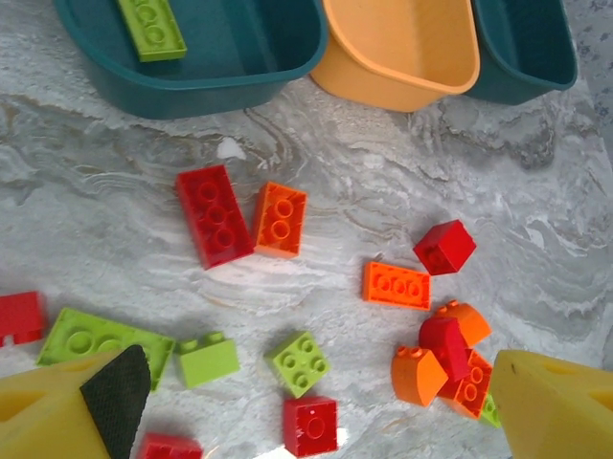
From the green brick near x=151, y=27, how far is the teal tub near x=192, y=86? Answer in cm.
8.9 centimeters
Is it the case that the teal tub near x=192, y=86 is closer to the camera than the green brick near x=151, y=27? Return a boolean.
true
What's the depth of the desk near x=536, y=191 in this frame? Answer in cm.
45.3 centimeters
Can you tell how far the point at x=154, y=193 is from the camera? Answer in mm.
250 millimeters
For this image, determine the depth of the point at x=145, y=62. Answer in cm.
26.3 centimeters
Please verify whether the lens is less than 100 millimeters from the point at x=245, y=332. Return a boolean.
false
